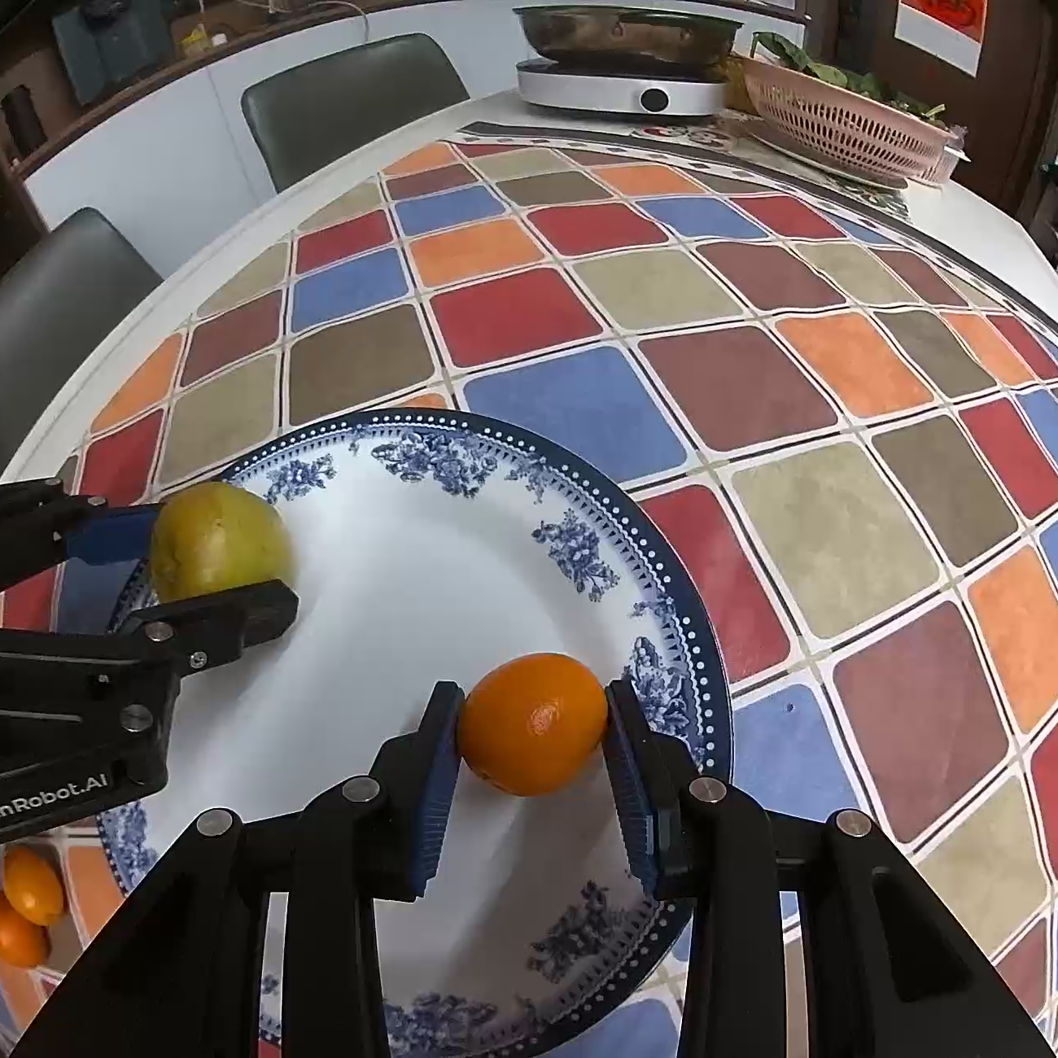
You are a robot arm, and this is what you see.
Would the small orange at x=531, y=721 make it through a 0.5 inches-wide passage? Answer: No
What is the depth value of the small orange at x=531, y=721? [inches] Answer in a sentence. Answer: The small orange at x=531, y=721 lies at roughly 3.8 inches from the camera.
